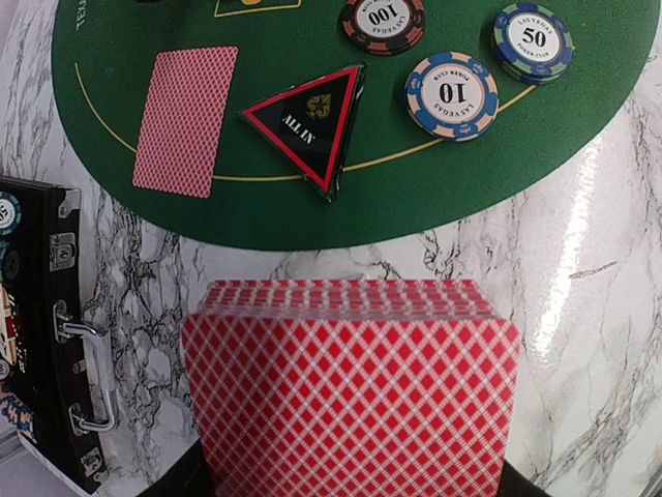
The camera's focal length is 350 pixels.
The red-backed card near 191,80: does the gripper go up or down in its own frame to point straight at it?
Move up.
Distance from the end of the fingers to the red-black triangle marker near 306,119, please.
131mm away.
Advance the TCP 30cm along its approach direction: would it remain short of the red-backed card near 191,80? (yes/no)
no
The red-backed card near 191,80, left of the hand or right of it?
I'm going with left.
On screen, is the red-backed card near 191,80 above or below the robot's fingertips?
The red-backed card near 191,80 appears above the robot's fingertips in the 2D image.
